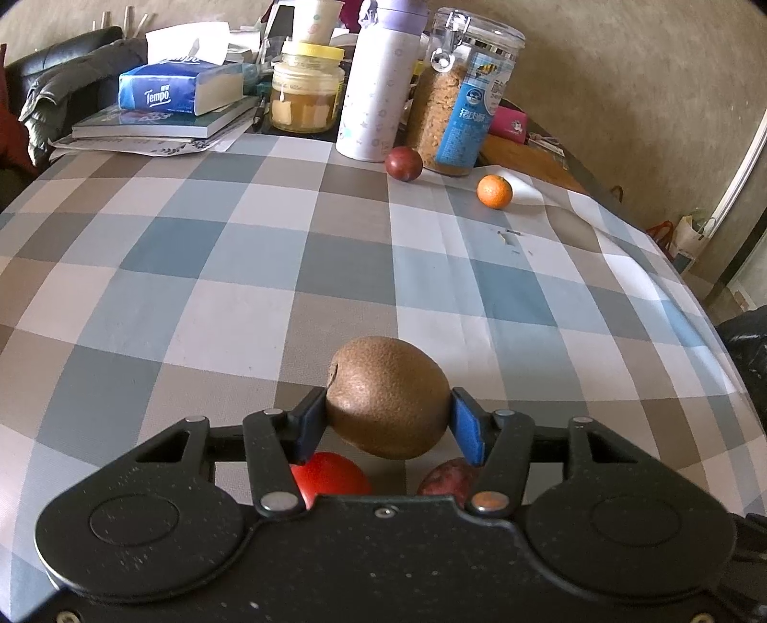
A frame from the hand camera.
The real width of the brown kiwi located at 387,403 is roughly 4.6 cm.
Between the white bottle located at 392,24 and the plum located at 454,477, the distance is 35.7 cm.
